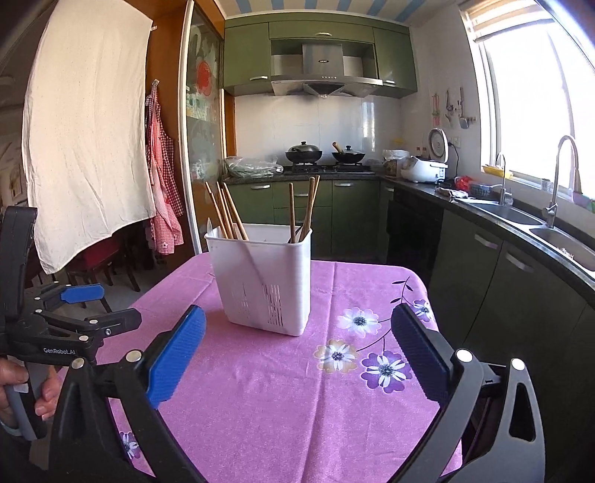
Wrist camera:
For the surface at x=166, y=338 and the surface at x=124, y=263, which is farther from the camera? The more distant is the surface at x=124, y=263.
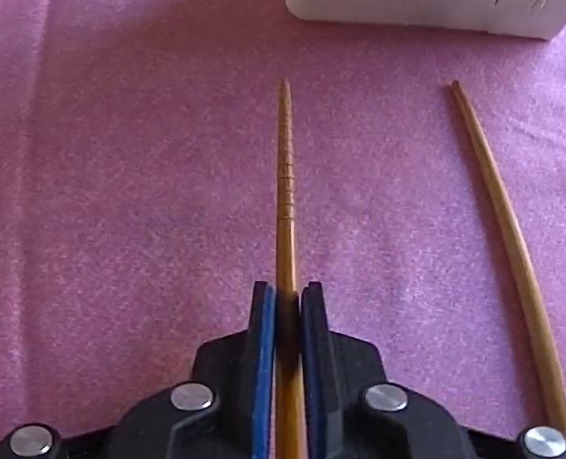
For the surface at x=423, y=264 and the surface at x=505, y=70, which is farther from the camera? The more distant is the surface at x=505, y=70.
